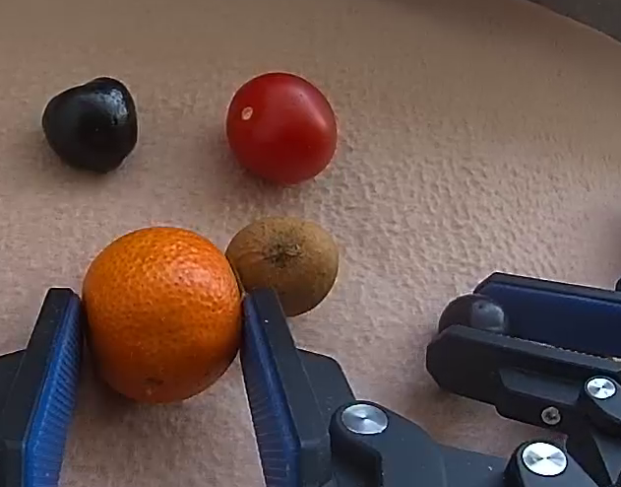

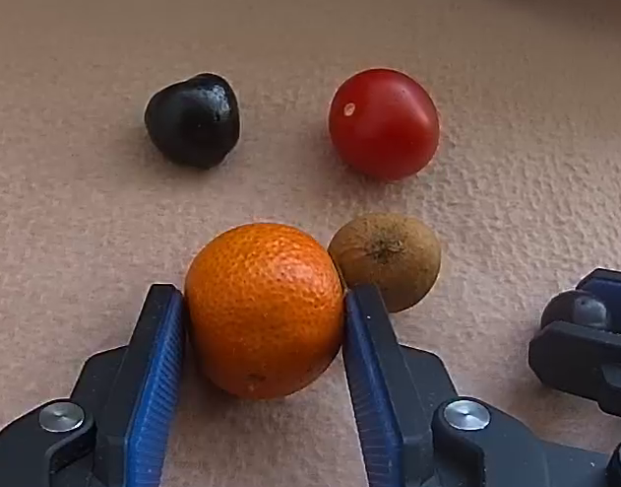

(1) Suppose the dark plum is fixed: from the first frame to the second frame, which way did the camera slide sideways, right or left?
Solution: Left.
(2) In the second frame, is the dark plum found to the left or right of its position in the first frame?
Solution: Right.
